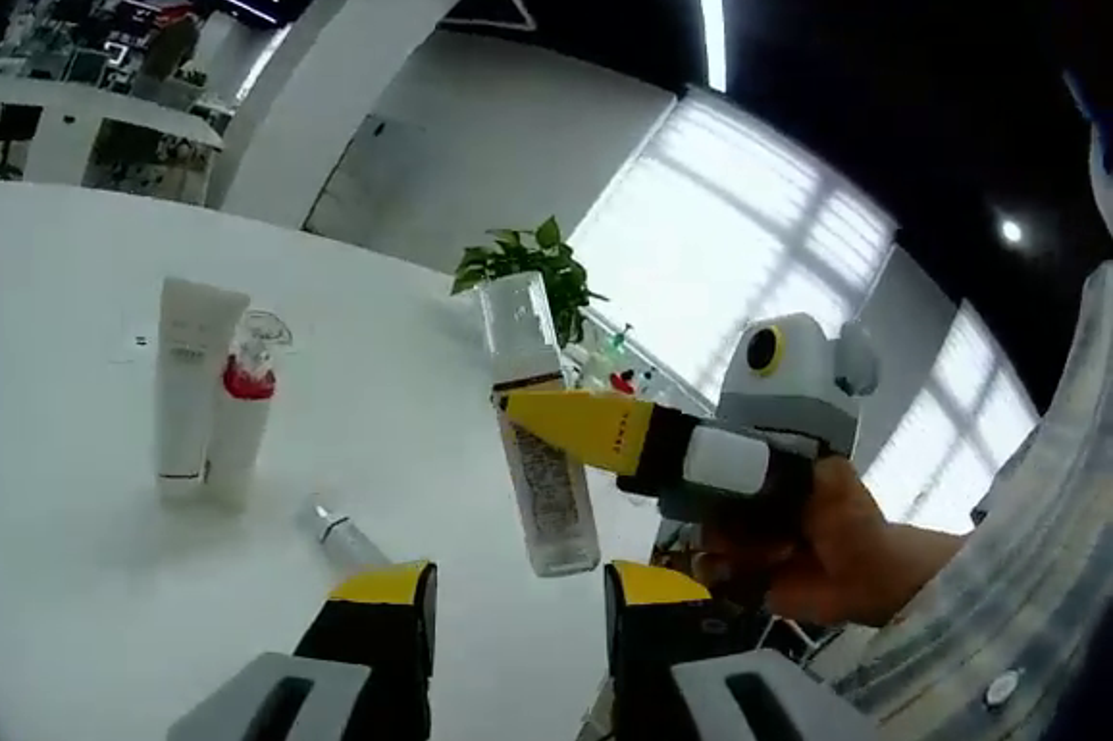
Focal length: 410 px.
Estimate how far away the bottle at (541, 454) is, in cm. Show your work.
True size ≈ 11.5 cm
Endpoints: (505, 278), (567, 574)
Size in pixels = √((567 - 505)² + (574 - 278)²) = 302 px
Depth = focal length × true size / size in pixels = 410 × 11.5 / 302 = 15.6 cm
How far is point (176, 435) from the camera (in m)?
0.203
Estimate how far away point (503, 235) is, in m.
1.139
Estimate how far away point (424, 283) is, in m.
1.277
